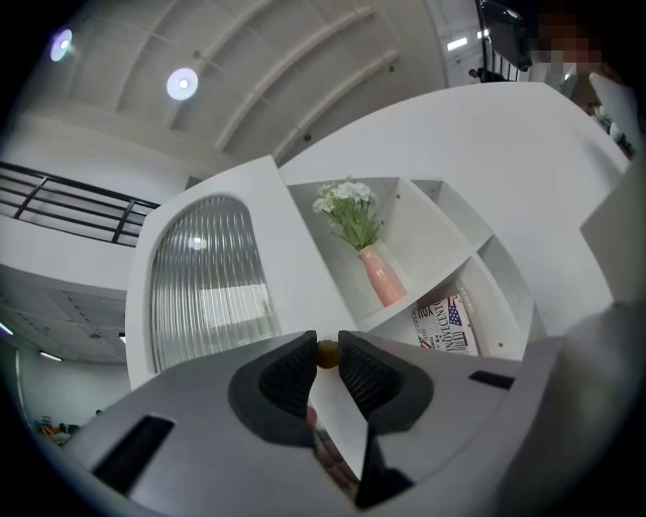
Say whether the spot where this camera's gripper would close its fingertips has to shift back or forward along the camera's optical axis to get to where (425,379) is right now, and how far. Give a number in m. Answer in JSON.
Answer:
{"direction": "back", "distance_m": 0.068}

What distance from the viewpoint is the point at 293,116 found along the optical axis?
8.304ft

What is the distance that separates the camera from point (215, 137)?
2.277 metres

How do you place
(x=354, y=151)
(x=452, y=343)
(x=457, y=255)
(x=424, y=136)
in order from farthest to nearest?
1. (x=354, y=151)
2. (x=424, y=136)
3. (x=457, y=255)
4. (x=452, y=343)

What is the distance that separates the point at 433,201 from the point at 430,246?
339 millimetres

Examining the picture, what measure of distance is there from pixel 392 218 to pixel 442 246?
0.209m

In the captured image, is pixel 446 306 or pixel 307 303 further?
pixel 446 306

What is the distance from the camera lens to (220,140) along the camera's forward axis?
2.385 m

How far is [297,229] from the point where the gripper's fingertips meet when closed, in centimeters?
9.6

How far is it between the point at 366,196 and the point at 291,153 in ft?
12.597

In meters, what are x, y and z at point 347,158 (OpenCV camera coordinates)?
(0.162, -0.687, 0.947)

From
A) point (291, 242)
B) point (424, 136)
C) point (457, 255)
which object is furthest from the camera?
point (424, 136)

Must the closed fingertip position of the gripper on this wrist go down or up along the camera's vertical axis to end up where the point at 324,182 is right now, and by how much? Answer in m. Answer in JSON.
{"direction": "up", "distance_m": 0.224}

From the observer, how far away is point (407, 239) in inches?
19.19

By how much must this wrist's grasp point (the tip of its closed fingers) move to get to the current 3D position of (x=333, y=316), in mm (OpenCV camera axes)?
(0, -3, 12)

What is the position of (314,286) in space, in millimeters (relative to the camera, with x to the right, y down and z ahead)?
(-9, 26, 131)

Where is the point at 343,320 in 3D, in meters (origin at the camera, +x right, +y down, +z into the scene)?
(0.016, 0.054, 0.121)

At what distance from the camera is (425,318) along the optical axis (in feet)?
1.259

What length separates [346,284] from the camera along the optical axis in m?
0.463

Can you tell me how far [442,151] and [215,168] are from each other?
3658 mm

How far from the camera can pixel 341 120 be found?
112.84 inches

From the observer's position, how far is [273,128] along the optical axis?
8.526 ft

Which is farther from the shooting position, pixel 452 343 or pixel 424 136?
pixel 424 136

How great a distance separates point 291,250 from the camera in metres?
0.142

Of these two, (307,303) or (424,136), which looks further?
(424,136)

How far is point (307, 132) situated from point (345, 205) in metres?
3.797

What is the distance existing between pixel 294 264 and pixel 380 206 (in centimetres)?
46.7
